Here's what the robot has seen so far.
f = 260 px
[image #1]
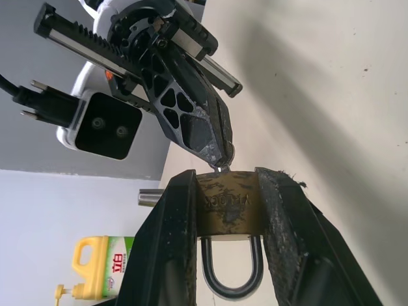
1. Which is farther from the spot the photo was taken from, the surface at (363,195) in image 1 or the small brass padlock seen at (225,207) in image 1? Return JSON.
{"result": "surface at (363,195) in image 1"}
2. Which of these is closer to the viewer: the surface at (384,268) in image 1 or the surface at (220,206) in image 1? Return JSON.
{"result": "surface at (220,206) in image 1"}
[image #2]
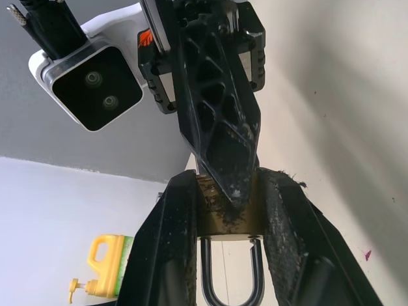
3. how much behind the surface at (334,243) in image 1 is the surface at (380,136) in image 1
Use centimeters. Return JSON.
{"result_cm": 6.6}
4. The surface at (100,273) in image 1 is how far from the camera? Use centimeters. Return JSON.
{"result_cm": 49.1}
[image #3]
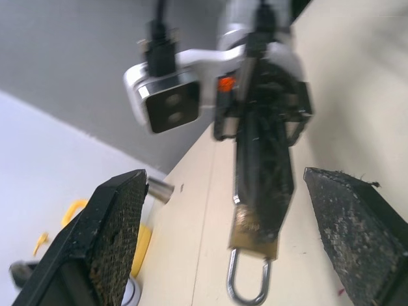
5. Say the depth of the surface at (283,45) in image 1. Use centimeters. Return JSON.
{"result_cm": 21.6}
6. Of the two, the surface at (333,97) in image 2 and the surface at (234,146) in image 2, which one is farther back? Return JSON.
{"result": "surface at (333,97) in image 2"}
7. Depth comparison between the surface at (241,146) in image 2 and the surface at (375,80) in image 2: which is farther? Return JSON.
{"result": "surface at (375,80) in image 2"}
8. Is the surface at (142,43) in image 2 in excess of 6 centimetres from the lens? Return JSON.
{"result": true}
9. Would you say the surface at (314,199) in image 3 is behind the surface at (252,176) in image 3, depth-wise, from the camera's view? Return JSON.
{"result": false}
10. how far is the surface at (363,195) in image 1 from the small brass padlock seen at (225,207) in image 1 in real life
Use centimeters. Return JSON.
{"result_cm": 9.1}
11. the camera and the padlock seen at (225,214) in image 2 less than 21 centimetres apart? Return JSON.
{"result": true}
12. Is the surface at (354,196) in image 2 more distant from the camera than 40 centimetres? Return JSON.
{"result": false}
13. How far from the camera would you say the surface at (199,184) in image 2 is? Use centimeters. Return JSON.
{"result_cm": 8.8}
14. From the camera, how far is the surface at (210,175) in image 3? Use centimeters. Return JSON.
{"result_cm": 48.2}
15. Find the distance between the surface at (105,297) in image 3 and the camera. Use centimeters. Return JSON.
{"result_cm": 6.4}
